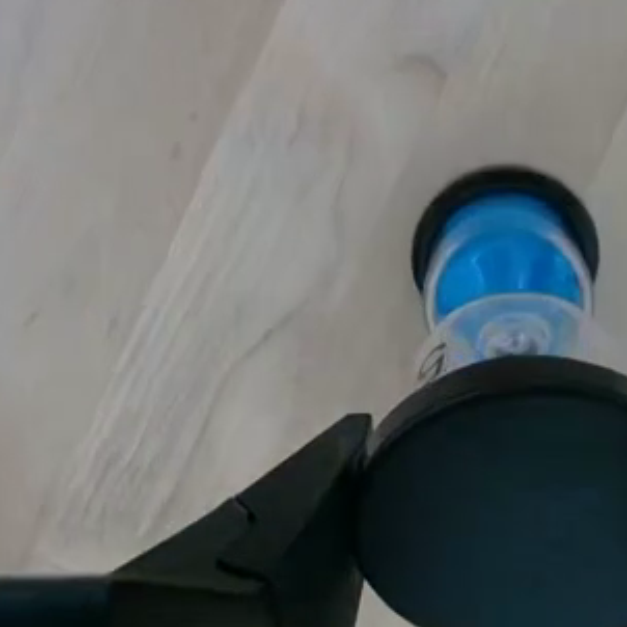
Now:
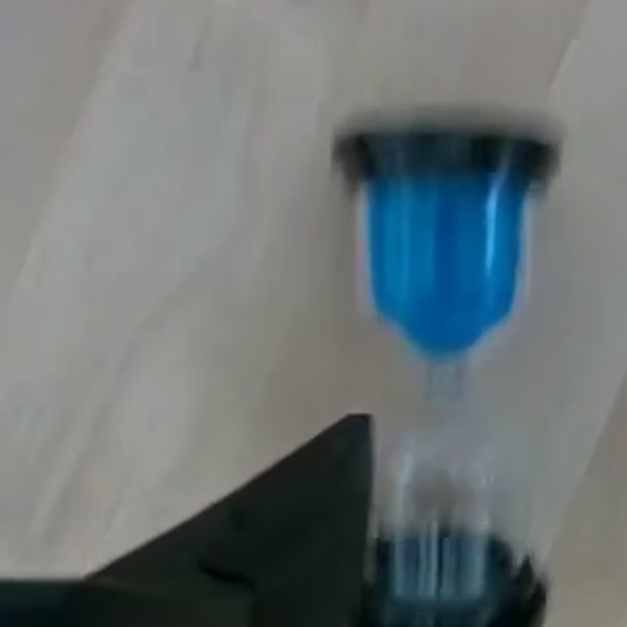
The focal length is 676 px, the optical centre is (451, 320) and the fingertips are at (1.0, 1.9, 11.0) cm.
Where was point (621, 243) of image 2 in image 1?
out of view
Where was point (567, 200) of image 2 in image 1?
[611, 262]
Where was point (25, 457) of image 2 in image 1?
[138, 466]
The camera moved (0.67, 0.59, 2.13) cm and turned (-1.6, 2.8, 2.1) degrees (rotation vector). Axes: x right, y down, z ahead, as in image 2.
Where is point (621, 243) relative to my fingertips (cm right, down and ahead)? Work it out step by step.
Same point in image 1: out of view, so can't triangulate
Depth ≈ 16.3 cm
Right of the camera = (x − centre x) × depth / focal length = (621 − 451) × 16.3 / 676 = 4.1 cm
Down from the camera = (y − centre y) × depth / focal length = (243 − 320) × 16.3 / 676 = -1.9 cm
From the fingertips = (right, down, depth) − fingertips = (4.1, -1.9, 16.3) − (1.0, 1.9, 11.0) = (3.1, -3.8, 5.3) cm
Would the fingertips close on that exact spot? no
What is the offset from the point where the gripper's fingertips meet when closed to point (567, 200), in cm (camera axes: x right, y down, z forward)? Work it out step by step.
Same point in image 1: (611, 262)
Lens distortion: small
Corrected for the turn = (611, 262) rotated by (1.6, -2.8, -2.1) degrees = (574, 238)
Parallax in y = 238 − 200 = 38 px
Pixels from centre = 238 − 320 = -82 px
Depth = (focal length × move down − pixels from centre × move ahead) / parallax = (676 × 0.59 − (-82) × 2.13) / 38 = (398.84 − (-174.66)) / 38 = 573.5 / 38 = 15.1 cm
Right of the camera = (x − centre x) × depth / focal length = (567 − 451) × 15.1 / 676 = 2.6 cm
Down from the camera = (y − centre y) × depth / focal length = (200 − 320) × 15.1 / 676 = -2.7 cm
From the fingertips = (right, down, depth) − fingertips = (2.6, -2.7, 15.1) − (1.0, 1.9, 11.0) = (1.6, -4.6, 4.1) cm
Would the fingertips close on that exact spot? no
